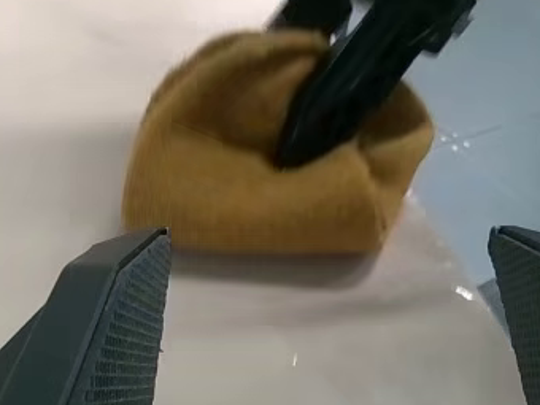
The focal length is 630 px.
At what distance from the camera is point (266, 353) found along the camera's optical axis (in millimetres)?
163

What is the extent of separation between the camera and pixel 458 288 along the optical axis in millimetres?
189

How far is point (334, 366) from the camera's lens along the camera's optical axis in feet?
0.535

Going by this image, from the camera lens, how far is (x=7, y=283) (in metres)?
0.166

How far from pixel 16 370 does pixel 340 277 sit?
13.0 cm

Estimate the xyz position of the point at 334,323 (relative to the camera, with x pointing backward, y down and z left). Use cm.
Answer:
(-17.3, 3.3, -1.8)

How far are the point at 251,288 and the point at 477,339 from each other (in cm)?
6.5

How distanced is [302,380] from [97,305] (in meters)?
0.096

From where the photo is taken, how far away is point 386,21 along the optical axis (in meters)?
0.193

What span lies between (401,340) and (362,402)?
0.079 feet

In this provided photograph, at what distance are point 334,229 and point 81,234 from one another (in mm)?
74

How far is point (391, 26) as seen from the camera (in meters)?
0.193

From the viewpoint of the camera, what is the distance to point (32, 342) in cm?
6.8

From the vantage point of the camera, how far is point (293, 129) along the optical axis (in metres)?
0.198

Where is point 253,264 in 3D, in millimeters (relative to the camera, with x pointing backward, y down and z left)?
(-185, 18, 5)

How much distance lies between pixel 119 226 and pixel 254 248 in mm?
41

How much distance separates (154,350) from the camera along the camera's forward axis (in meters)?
0.092

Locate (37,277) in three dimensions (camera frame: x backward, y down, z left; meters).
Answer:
(-0.169, 0.020, 0.063)
